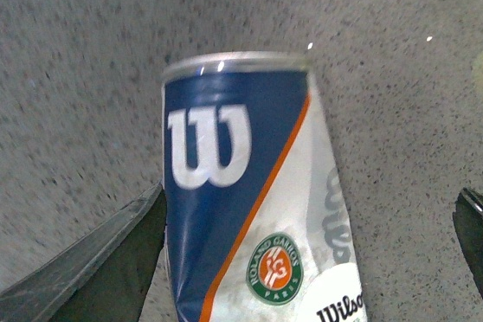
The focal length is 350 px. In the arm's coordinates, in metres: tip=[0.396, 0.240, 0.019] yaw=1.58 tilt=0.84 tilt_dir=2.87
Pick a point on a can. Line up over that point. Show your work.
Can: at (251, 200)
Spot straight below the gripper: (269, 200)
Offset right in the picture ~ -0.007 m
Offset up in the picture ~ -0.001 m
Picture right, in the arm's axes = (cos(yaw), sin(yaw)) = (cos(1.58), sin(1.58)) = (-0.009, 1.000)
Picture up, in the arm's axes = (-sin(yaw), cos(yaw)) = (-1.000, -0.009)
Move = offset right * picture right + offset up * picture up = -0.007 * (-0.009, 1.000) + (-0.001) * (-1.000, -0.009) = (0.001, -0.007) m
New position = tip + move = (0.396, 0.240) + (0.001, -0.007) = (0.397, 0.233) m
Distance to move = sqrt(0.001**2 + (-0.007)**2) = 0.007 m
Already lined up (within 0.02 m)? 0.007 < 0.02, so yes
